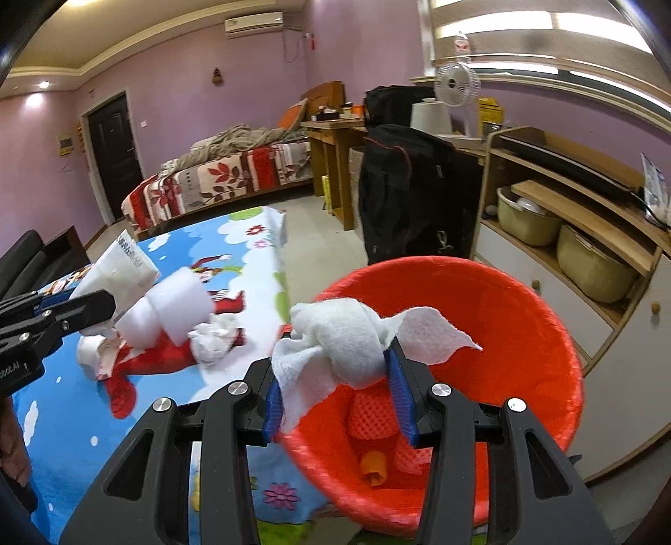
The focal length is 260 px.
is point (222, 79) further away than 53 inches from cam Yes.
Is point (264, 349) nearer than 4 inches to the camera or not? No.
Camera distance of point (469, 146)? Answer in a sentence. It's 25.0 inches away.
